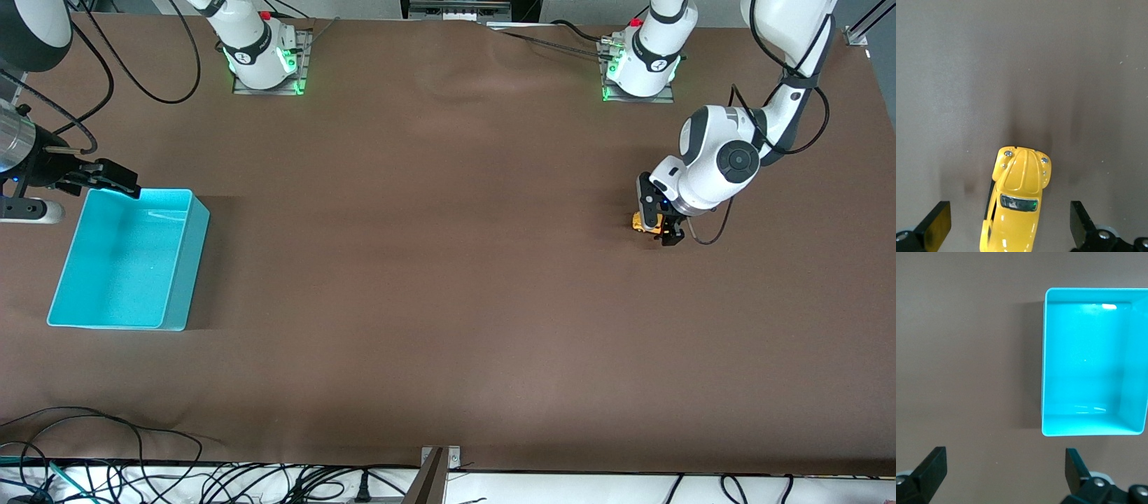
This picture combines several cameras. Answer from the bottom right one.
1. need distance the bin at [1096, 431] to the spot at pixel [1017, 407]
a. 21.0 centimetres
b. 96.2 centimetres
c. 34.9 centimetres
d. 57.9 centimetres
a
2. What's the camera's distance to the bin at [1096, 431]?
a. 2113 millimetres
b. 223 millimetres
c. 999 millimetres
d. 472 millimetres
d
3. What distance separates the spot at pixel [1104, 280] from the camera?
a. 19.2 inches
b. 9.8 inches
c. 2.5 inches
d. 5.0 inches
a
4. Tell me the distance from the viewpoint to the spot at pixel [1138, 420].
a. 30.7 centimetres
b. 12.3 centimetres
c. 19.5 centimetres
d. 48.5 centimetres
d
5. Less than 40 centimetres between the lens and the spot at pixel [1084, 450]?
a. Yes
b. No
b
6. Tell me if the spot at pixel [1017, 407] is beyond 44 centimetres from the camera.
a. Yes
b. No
a
